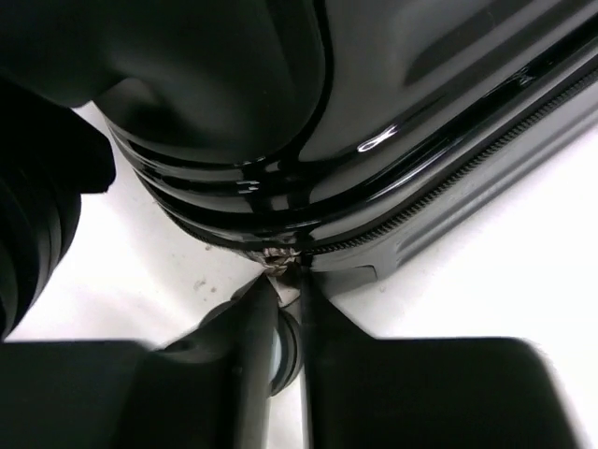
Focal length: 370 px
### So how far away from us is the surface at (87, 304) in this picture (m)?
0.295 meters

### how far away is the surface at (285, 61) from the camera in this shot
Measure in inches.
3.0 inches

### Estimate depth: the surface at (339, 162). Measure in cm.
10.4 centimeters

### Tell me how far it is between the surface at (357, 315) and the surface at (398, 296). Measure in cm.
2.9 centimeters

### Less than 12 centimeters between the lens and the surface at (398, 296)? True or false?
False

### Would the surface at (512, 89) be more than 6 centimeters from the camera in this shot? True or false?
True

